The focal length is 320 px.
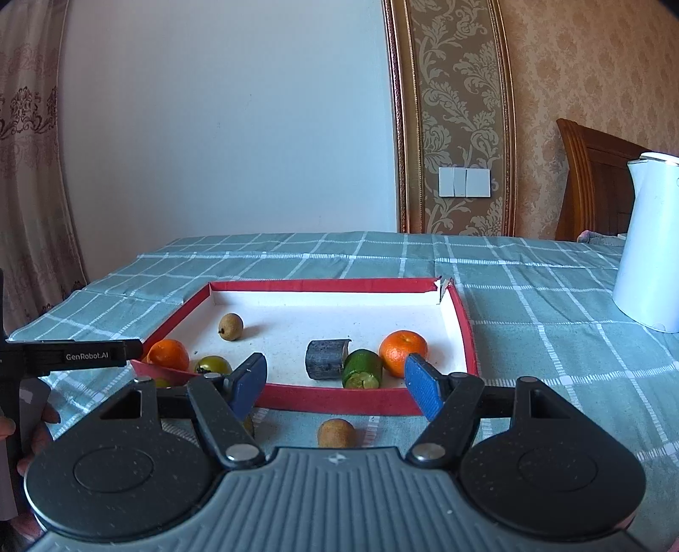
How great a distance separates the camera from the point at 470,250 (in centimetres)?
58.6

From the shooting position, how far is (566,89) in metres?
0.789

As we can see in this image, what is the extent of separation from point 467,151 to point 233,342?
2.802 ft

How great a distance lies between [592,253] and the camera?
1.753ft

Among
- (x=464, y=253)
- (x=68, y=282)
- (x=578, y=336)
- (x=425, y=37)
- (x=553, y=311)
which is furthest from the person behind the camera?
(x=68, y=282)

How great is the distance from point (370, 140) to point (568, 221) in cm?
75.5

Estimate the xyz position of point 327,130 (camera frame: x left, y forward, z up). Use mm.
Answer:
(25, 868, 454)

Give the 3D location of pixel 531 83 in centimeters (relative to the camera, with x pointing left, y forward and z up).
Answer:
(-68.9, 79.1, 70.5)

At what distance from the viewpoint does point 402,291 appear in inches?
15.42

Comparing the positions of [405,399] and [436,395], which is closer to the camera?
[436,395]

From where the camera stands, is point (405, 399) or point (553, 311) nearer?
point (405, 399)

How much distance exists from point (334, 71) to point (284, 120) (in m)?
0.215

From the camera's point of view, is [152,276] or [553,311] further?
[152,276]

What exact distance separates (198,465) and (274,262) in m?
0.560

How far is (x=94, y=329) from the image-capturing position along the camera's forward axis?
383 millimetres

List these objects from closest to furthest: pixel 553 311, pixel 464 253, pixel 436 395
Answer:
pixel 436 395
pixel 553 311
pixel 464 253

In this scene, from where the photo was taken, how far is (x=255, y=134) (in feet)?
2.891

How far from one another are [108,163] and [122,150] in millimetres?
78

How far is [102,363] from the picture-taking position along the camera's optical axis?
0.182m

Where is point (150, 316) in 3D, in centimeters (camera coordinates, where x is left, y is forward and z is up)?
(27.7, 41.4, -5.0)

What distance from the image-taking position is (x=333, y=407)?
9.18 inches

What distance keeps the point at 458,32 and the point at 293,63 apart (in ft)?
1.738

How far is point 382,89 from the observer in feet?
2.632
